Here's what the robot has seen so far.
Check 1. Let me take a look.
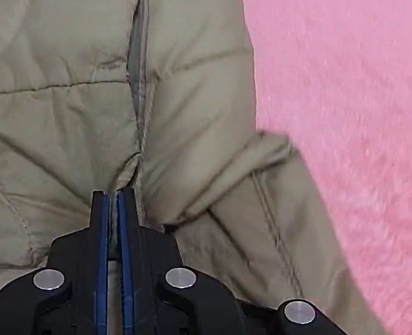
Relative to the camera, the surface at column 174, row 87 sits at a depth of 13 cm.
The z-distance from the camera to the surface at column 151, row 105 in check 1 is 13 cm.
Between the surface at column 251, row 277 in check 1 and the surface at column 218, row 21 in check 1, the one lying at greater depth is the surface at column 218, row 21 in check 1.
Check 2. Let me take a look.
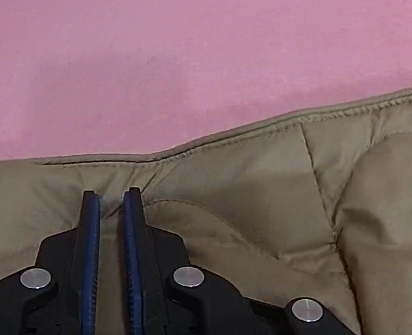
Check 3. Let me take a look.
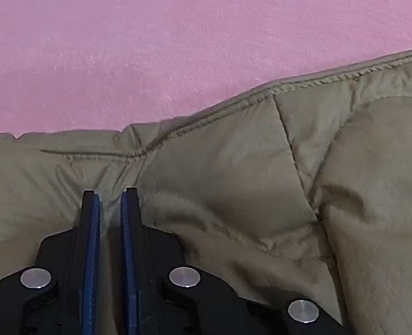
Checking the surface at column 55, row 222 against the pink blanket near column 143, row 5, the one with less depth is the surface at column 55, row 222.
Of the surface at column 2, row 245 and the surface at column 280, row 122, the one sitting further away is the surface at column 280, row 122.
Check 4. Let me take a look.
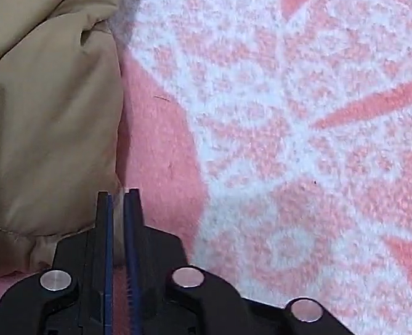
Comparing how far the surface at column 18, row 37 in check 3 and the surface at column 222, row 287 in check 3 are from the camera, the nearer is the surface at column 222, row 287 in check 3.
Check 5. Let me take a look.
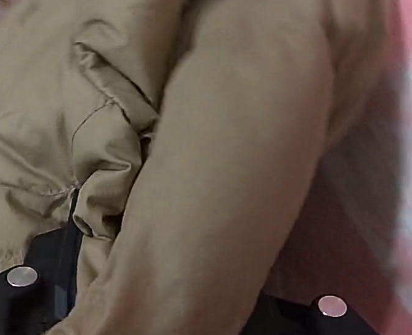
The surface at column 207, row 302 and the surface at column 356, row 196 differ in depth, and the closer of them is the surface at column 207, row 302.
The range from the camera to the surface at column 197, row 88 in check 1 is 13 cm.
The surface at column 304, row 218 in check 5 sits 17 cm from the camera.
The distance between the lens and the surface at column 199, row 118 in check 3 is 15 cm.
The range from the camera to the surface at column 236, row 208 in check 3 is 13 cm.
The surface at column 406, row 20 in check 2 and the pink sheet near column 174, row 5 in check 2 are 16 cm apart.
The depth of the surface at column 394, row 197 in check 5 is 14 cm.
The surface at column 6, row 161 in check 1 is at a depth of 12 cm.
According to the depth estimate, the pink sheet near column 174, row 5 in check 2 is 24 cm from the camera.
